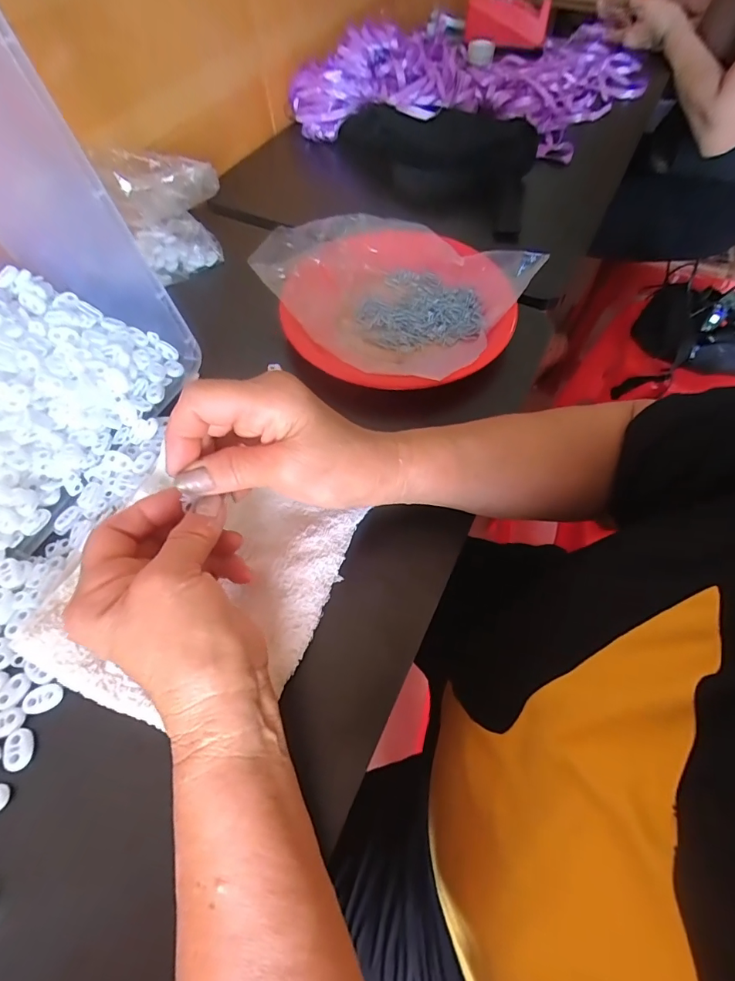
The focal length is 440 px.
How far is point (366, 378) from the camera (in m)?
0.422
